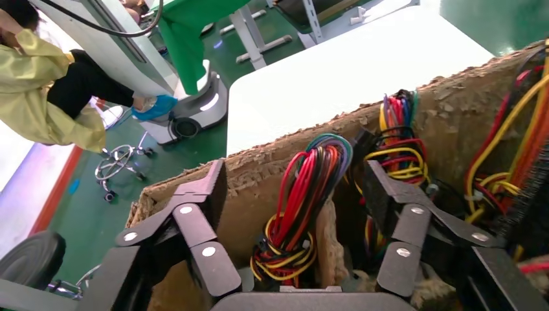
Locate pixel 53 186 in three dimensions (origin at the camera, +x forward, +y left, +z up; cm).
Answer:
(237.8, 189.9, -24.1)

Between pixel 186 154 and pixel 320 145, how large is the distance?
1893 mm

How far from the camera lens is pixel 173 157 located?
199.9 cm

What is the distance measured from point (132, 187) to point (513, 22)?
2.509 m

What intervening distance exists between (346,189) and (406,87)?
1.524ft

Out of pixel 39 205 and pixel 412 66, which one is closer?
pixel 412 66

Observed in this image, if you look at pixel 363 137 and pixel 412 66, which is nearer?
pixel 363 137

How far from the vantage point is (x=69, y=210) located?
218.6 centimetres

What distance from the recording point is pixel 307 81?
72.0cm

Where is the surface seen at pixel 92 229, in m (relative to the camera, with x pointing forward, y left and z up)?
(1.919, 1.264, -0.488)

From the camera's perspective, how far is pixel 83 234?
1924mm

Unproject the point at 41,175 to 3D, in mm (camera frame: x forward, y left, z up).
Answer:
(2371, 1998, -142)

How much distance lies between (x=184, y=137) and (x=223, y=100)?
391 millimetres

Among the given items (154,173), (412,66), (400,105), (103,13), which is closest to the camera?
(400,105)

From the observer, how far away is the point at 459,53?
1.903 feet

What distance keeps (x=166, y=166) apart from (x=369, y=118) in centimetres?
195.7

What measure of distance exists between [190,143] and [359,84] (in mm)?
1601

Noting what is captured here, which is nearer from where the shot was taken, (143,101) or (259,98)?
(259,98)

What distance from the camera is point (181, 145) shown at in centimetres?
205.0

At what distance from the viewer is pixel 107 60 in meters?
1.598

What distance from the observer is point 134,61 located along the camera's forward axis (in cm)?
164.0

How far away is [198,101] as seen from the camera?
71.79 inches

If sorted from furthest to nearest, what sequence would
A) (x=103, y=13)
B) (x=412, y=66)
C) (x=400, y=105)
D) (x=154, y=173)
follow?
(x=154, y=173) > (x=103, y=13) > (x=412, y=66) > (x=400, y=105)
